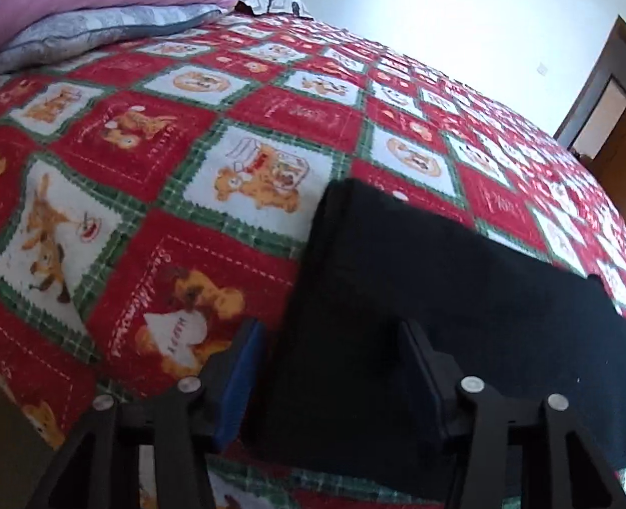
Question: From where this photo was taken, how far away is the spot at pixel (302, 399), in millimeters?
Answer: around 94 mm

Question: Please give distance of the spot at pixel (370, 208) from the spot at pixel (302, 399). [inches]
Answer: around 3 in

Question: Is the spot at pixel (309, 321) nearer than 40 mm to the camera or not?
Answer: no

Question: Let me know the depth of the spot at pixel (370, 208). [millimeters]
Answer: around 128 mm

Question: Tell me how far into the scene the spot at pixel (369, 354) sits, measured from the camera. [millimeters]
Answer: around 103 mm

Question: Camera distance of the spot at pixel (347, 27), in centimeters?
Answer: around 176 cm

